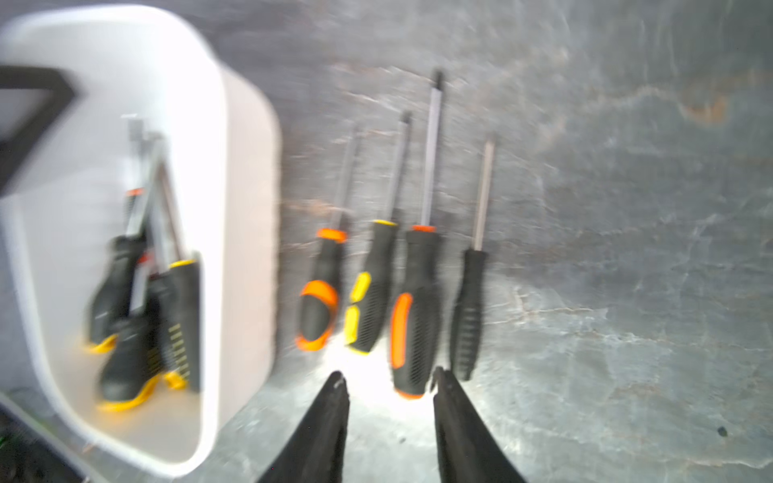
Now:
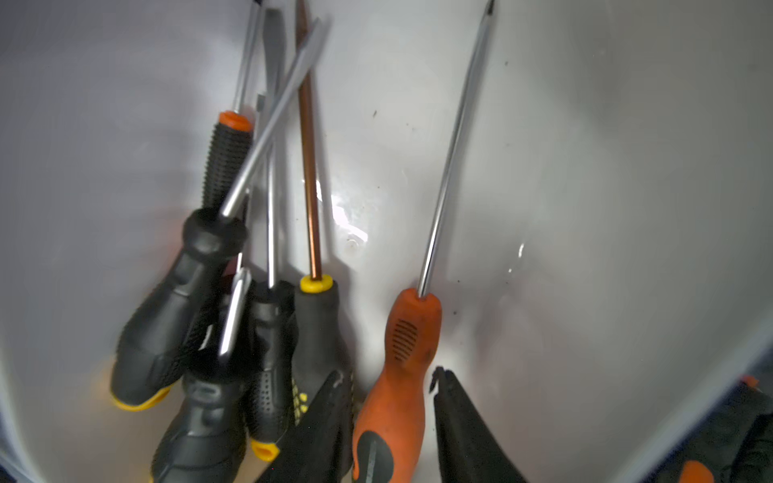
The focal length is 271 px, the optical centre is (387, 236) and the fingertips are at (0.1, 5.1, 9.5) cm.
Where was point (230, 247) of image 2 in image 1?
[137, 252]
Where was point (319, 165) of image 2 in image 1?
[175, 203]
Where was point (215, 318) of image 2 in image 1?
[133, 291]
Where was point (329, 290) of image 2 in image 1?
[188, 264]
